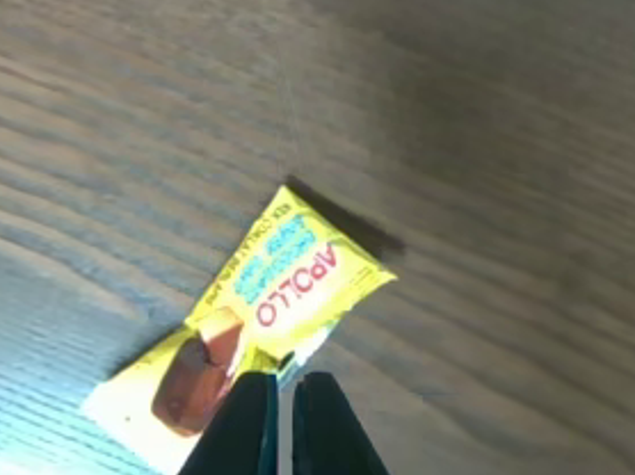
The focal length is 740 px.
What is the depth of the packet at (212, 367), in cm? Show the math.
Physical size ~ 11.1 cm
Opposite edges: (136, 451), (338, 230)
Size in pixels = sqrt((338 - 136)**2 + (451 - 230)**2) = 299 px
Distance from the camera = focal length * physical size / size in pixels = 740 * 11.1 / 299 = 27.5 cm
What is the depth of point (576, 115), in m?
0.311
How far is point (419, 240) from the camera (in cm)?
29.9
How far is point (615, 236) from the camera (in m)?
0.303
